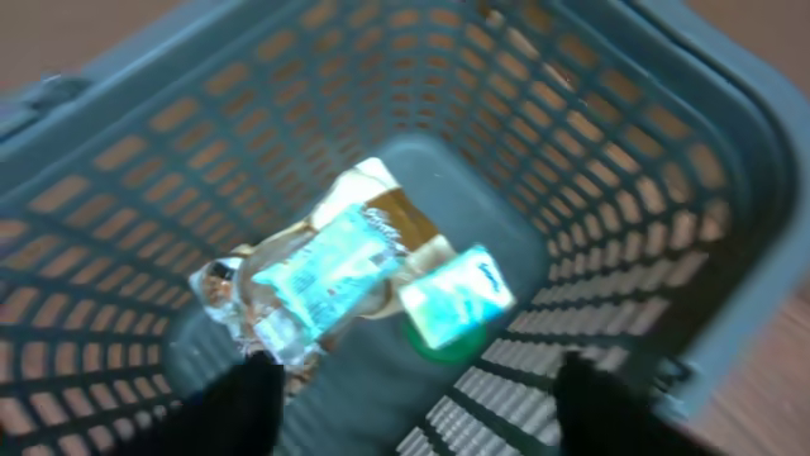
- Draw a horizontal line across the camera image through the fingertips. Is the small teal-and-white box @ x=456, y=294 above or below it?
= above
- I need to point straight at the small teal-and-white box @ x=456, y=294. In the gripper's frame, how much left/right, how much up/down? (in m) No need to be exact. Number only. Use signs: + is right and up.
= [0.04, -0.11]
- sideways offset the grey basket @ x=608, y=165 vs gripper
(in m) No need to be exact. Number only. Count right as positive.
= 0.15
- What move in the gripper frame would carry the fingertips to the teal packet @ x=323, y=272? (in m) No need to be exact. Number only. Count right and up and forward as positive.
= [-0.07, -0.12, 0.24]
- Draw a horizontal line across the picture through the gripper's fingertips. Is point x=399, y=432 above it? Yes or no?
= no
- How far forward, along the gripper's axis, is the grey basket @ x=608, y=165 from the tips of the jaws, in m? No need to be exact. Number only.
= 0.22
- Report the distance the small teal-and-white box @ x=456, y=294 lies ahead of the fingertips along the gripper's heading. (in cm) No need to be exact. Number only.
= 18
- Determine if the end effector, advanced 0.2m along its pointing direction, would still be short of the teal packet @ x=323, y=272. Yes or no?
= yes
